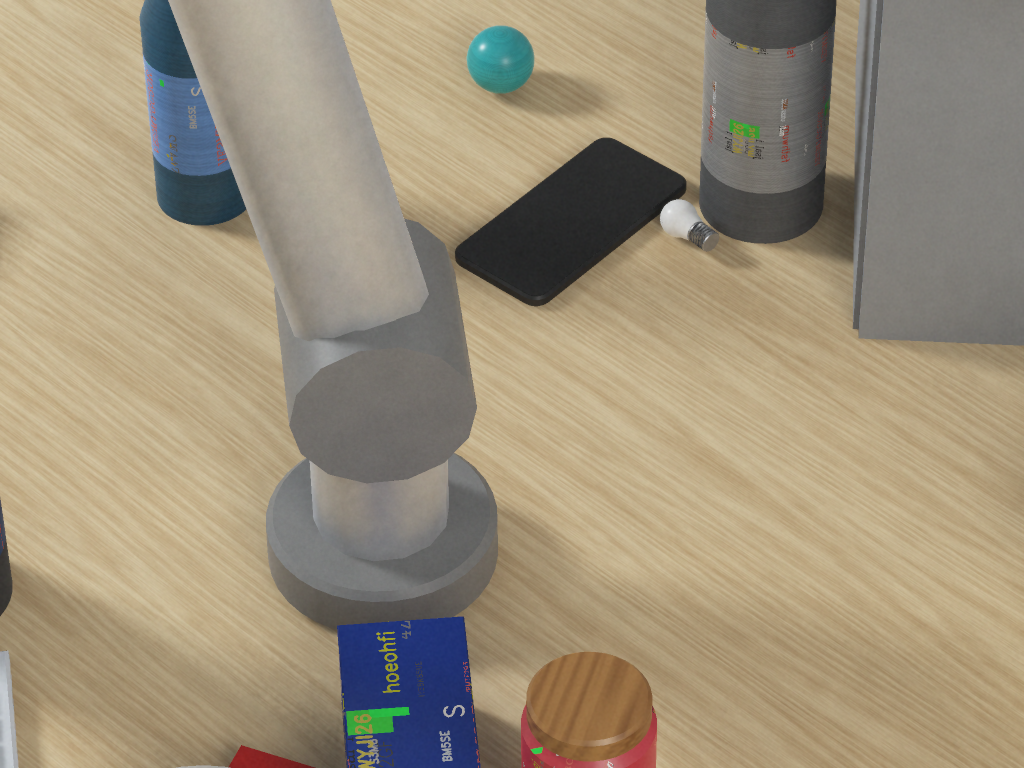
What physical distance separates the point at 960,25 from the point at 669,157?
0.33m

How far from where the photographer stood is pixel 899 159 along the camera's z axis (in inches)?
83.40

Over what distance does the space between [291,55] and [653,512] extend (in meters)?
0.43

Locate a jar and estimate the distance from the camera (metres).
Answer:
(588, 715), 1.815 metres

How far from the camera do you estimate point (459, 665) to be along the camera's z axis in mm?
1938

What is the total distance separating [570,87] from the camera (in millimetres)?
2385

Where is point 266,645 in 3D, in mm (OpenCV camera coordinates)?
(-133, 142, 2043)

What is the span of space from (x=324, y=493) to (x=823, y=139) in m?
0.42

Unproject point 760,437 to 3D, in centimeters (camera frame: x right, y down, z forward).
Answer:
(14.2, 3.1, 215.6)

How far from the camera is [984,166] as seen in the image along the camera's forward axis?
2.12m

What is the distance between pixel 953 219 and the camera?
84.49 inches

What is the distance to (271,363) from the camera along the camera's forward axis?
2.20m

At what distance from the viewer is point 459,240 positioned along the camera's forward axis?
7.483 feet

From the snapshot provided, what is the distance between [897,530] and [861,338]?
0.516ft

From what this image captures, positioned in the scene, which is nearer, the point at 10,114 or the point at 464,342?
the point at 464,342

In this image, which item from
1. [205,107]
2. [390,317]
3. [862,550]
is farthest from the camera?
[205,107]

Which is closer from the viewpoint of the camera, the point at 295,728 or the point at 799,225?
the point at 295,728

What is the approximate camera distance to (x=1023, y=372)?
2.19 metres

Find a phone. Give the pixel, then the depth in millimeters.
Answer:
(570, 221), 2280 millimeters
